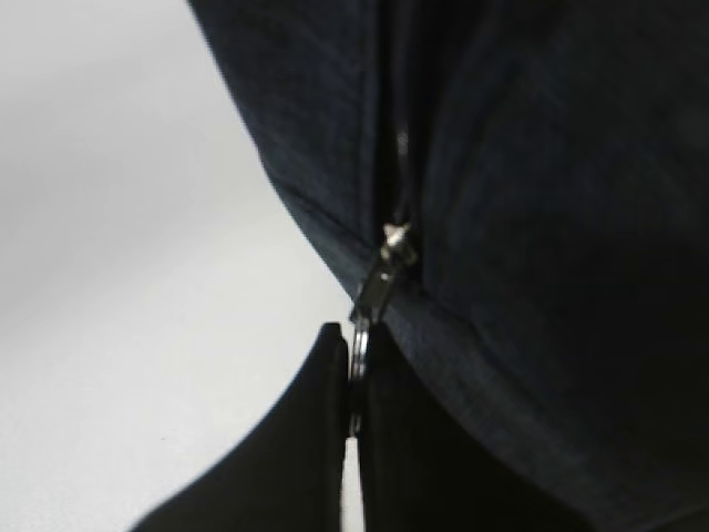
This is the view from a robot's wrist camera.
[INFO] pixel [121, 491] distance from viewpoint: 181 mm
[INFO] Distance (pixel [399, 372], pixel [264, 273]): 125 mm
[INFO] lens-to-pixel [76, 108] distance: 280 mm
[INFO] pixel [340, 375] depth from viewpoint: 95 mm
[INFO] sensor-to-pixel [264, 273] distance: 211 mm
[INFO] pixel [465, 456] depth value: 71 mm
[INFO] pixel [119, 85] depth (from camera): 282 mm
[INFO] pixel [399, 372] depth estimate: 94 mm
